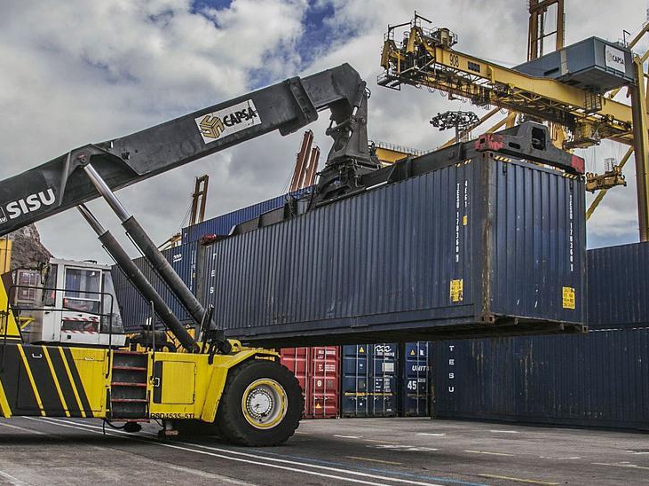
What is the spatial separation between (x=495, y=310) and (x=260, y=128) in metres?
4.90

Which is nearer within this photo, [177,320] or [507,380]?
[177,320]

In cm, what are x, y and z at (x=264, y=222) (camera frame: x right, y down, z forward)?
(-124, -43, 1647)

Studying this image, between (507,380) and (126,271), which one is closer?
(126,271)

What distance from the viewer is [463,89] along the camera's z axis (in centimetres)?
2396

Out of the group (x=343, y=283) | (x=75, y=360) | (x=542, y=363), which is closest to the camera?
(x=75, y=360)

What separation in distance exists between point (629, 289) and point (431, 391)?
7900 mm

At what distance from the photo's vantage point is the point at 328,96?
1355cm

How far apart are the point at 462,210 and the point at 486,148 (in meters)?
0.93

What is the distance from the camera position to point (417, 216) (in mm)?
12205

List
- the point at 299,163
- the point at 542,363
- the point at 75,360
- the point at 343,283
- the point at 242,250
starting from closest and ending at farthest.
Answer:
the point at 75,360
the point at 343,283
the point at 242,250
the point at 542,363
the point at 299,163

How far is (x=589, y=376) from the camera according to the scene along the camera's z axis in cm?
2026

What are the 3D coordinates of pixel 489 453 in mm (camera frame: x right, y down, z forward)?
(2582, 3301, 12686)

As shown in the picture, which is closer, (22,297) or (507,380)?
(22,297)

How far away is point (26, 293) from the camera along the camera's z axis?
38.1 feet

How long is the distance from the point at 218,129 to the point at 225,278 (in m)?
5.12

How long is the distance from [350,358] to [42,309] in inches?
539

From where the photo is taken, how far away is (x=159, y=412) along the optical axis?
1153 centimetres

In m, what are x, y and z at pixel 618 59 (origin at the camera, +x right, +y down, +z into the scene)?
(9.07, -5.67, 25.16)

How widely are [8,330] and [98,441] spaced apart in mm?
2492

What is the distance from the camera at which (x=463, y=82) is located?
2378cm

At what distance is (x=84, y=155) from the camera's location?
39.0 ft

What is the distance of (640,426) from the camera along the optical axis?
1894cm
